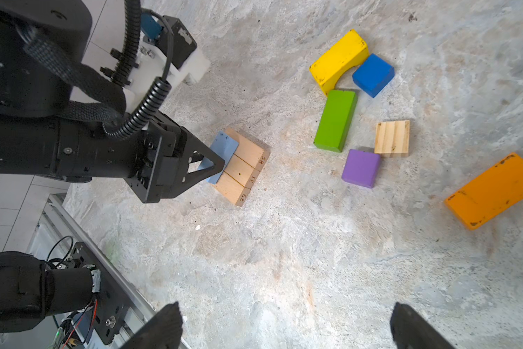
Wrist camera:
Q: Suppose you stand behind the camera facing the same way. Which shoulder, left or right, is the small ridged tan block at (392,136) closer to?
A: right
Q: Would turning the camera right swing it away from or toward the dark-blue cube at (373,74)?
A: toward
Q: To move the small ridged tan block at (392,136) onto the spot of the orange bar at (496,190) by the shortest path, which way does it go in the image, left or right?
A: right
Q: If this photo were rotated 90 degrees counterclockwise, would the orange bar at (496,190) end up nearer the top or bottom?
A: top
